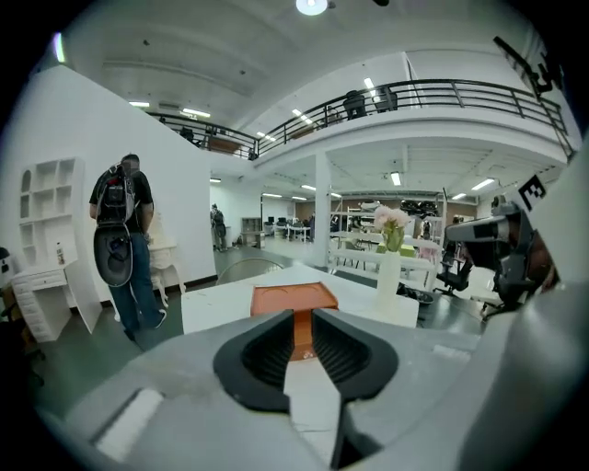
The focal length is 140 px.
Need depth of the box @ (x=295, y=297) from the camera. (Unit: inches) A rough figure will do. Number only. 16
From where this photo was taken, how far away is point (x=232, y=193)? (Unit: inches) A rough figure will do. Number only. 182
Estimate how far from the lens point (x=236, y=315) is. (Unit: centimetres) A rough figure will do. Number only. 39
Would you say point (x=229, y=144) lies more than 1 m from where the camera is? yes
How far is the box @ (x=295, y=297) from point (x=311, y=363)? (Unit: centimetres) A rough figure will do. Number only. 19
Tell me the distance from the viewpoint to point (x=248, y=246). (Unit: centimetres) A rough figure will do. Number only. 502
